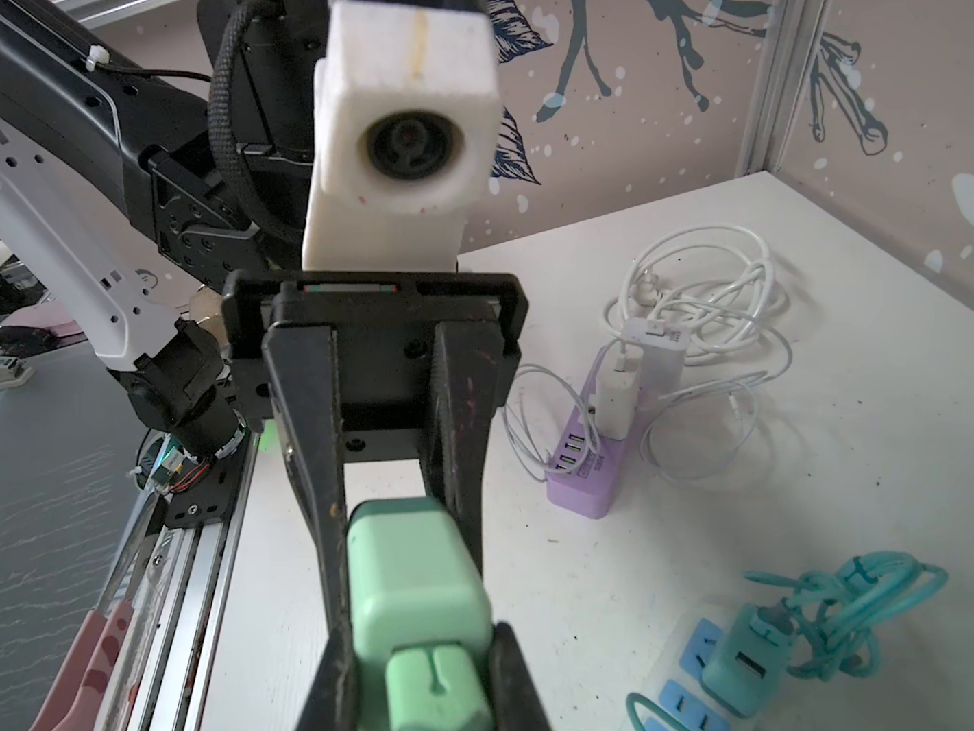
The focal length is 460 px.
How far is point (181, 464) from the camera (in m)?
0.499
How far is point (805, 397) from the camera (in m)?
0.400
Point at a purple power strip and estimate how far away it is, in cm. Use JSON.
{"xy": [582, 493], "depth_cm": 36.0}
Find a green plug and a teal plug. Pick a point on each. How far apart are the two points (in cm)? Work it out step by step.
Green plug: at (440, 718), depth: about 6.9 cm
Teal plug: at (750, 655), depth: about 23.2 cm
Difference in the image plane: about 18.3 cm
Depth difference = 23.2 - 6.9 = 16.3 cm
Distance = sqrt(difference in the image plane^2 + depth difference^2) = sqrt(18.3^2 + 16.3^2) = 24.5 cm
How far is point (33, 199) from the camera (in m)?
0.322
